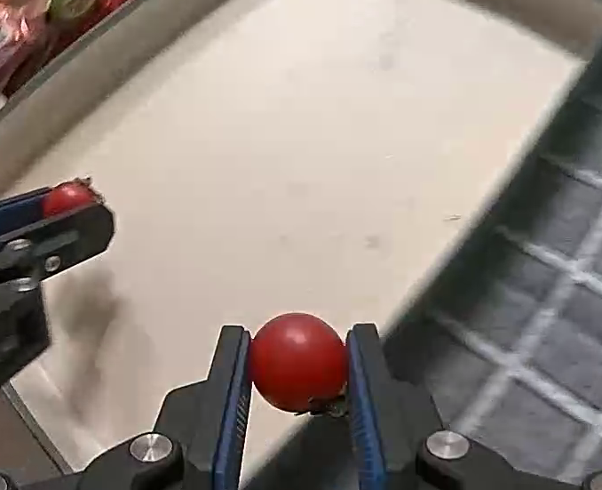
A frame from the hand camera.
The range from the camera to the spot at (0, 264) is thirteen centimetres.
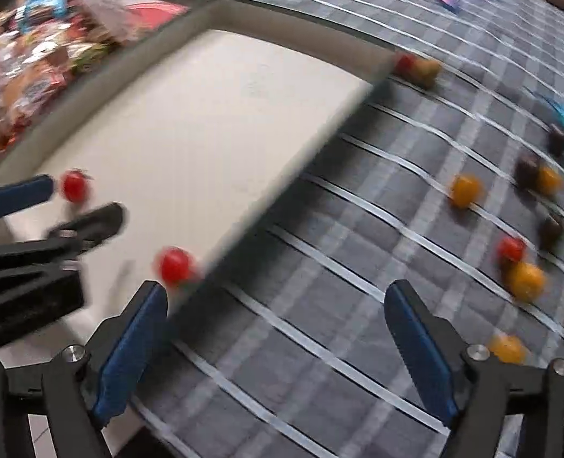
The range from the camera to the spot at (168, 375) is sixteen centimetres.
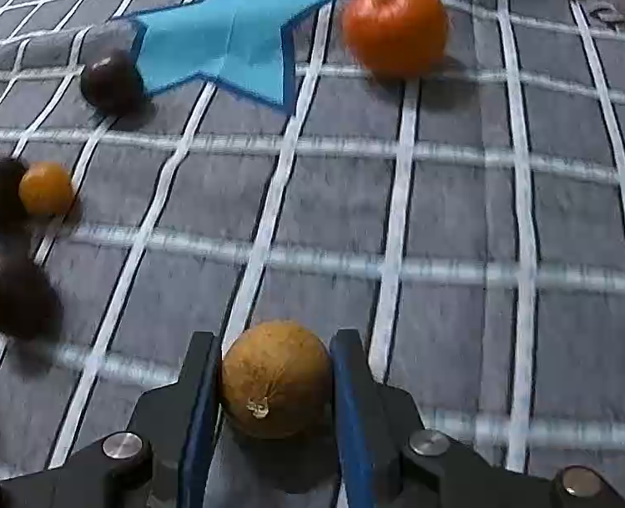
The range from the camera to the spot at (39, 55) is twenty-two centimetres.
